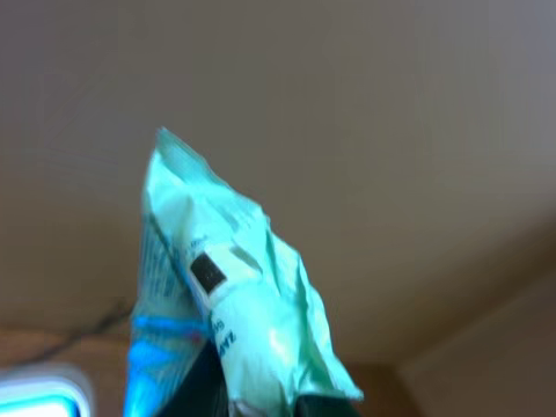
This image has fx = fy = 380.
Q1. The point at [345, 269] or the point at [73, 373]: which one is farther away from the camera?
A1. The point at [345, 269]

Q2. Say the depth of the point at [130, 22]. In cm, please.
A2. Approx. 17.1 centimetres

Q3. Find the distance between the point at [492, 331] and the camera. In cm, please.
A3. Approx. 71.6 centimetres

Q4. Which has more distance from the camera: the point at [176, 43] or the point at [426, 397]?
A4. The point at [426, 397]

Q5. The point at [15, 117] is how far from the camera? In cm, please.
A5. Approx. 18.1 centimetres

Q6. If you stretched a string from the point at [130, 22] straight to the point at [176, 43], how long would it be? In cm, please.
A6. Approx. 2.3 centimetres

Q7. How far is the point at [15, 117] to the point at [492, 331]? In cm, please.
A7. Approx. 80.4 centimetres

